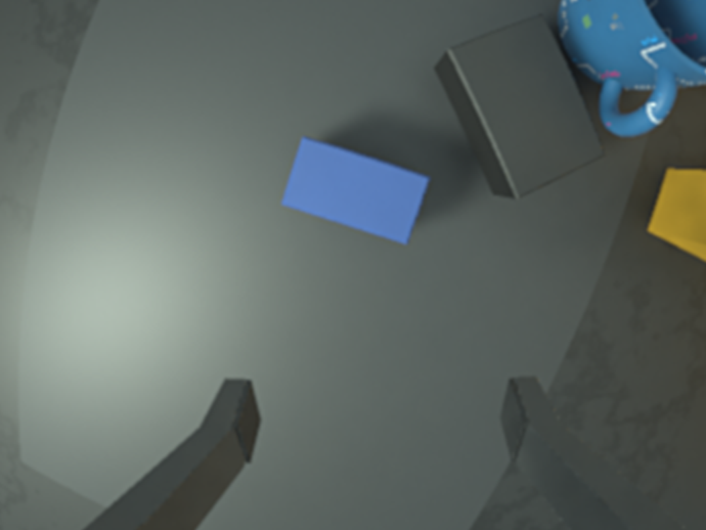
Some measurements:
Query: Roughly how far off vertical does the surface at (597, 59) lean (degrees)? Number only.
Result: 8
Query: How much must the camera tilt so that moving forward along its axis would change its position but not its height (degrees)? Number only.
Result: 78
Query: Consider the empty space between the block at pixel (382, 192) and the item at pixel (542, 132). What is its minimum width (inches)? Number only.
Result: 1.2
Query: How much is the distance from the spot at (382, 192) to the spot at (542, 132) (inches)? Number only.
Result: 3.0
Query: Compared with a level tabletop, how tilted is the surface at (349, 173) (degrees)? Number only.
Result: 0
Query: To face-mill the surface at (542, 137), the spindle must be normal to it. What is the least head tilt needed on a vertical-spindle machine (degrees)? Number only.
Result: 0
